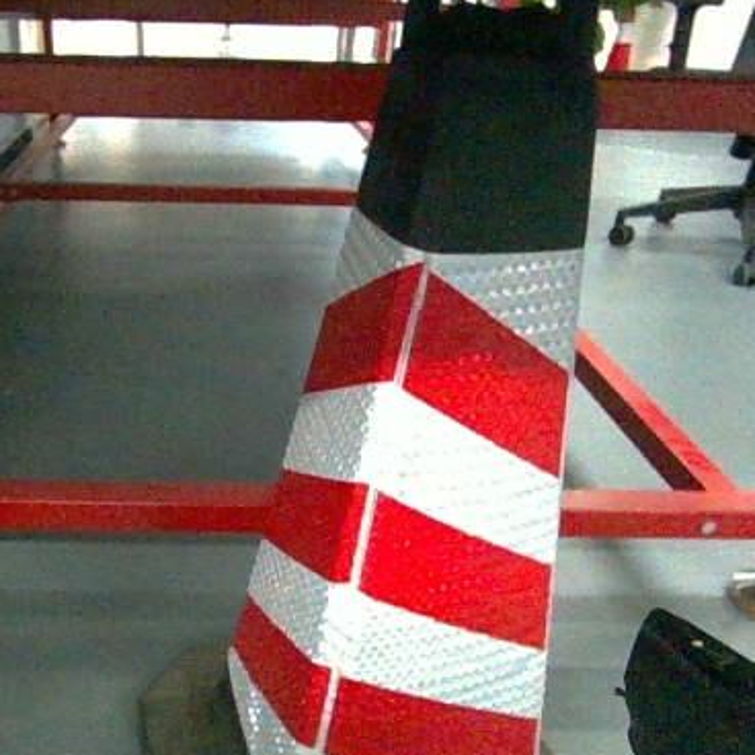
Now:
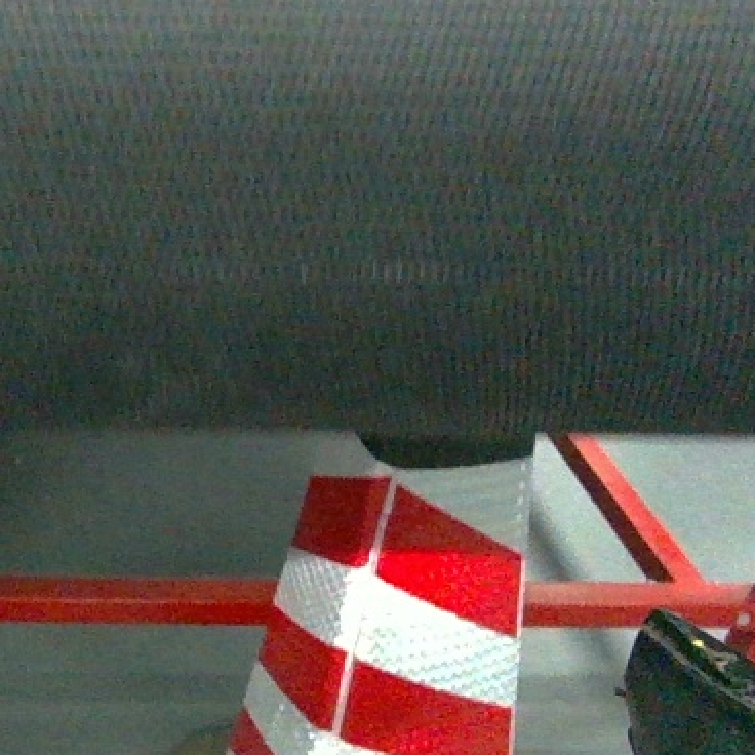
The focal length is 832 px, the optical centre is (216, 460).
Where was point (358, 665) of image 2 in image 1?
[381, 500]
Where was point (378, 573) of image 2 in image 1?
[406, 386]
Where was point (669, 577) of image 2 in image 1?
[701, 487]
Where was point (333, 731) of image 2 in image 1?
[351, 583]
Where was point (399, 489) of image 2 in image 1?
[431, 279]
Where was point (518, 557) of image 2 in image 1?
[565, 374]
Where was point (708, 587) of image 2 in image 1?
[743, 496]
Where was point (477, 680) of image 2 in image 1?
[514, 525]
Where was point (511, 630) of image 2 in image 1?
[555, 469]
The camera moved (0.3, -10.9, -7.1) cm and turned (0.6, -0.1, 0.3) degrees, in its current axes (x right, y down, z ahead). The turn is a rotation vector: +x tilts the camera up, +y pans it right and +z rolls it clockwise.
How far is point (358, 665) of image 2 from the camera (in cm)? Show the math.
Same point in image 1: (381, 500)
Lens distortion: small
With the camera's turn undone = (381, 500) rotated by (-0.6, 0.1, -0.3) degrees = (383, 508)
Shift in y = 508 - 665 = -157 px
Pixels from centre = 508 - 460 = 48 px
Depth = (focal length * move down - pixels from centre * move ahead) / shift = (832 * (-10.9) - 48 * (-7.1)) / (-157) = (-9068.8 - (-340.8)) / (-157) = -8728 / (-157) = 55.6 cm
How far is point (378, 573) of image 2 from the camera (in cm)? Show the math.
Same point in image 1: (406, 386)
Lens distortion: small
With the camera's turn undone = (406, 386) rotated by (-0.6, 0.1, -0.3) degrees = (407, 394)
Shift in y = 394 - 573 = -179 px
Pixels from centre = 394 - 460 = -66 px
Depth = (focal length * move down - pixels from centre * move ahead) / shift = (832 * (-10.9) - (-66) * (-7.1)) / (-179) = (-9068.8 - 468.6) / (-179) = -9537.4 / (-179) = 53.3 cm
